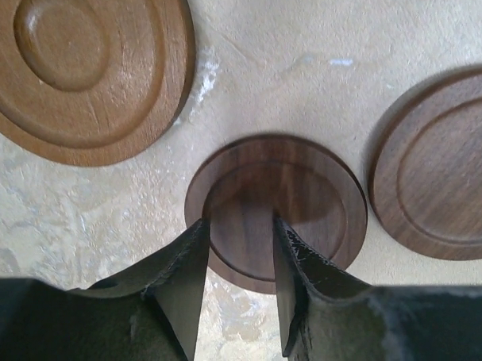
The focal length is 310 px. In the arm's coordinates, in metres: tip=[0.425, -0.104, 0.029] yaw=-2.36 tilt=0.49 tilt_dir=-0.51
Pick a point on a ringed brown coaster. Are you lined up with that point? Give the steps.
Ringed brown coaster: pixel (262, 176)
Where the gripper would land: (242, 219)
Gap right in the image: about 0.009 m
Gap up in the image: about 0.023 m
Image right, in the arm's axes = (cos(yaw), sin(yaw)) = (cos(-2.36), sin(-2.36)) = (-0.710, -0.704)
Image up, in the arm's axes = (-sin(yaw), cos(yaw)) = (0.704, -0.710)
Move = gap right * image right + gap up * image up = 0.009 * (-0.710, -0.704) + 0.023 * (0.704, -0.710) = (0.010, -0.023) m
New position = tip + move = (0.425, -0.104) + (0.010, -0.023) = (0.435, -0.127) m
Length of the move = sqrt(0.010^2 + (-0.023)^2) = 0.025 m
Lined up (within 0.02 m)? 0.025 >= 0.02, so no
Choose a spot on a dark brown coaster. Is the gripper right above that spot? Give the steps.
Dark brown coaster: pixel (438, 182)
Where the gripper would land: (242, 219)
Gap right in the image: about 0.088 m
Gap up in the image: about 0.024 m
Image right, in the arm's axes = (cos(yaw), sin(yaw)) = (cos(-2.36), sin(-2.36)) = (-0.710, -0.704)
Image up, in the arm's axes = (-sin(yaw), cos(yaw)) = (0.704, -0.710)
Move = gap right * image right + gap up * image up = 0.088 * (-0.710, -0.704) + 0.024 * (0.704, -0.710) = (-0.046, -0.079) m
New position = tip + move = (0.425, -0.104) + (-0.046, -0.079) = (0.379, -0.183) m
Length of the move = sqrt((-0.046)^2 + (-0.079)^2) = 0.091 m
Lined up (within 0.02 m)? 0.091 >= 0.02, so no
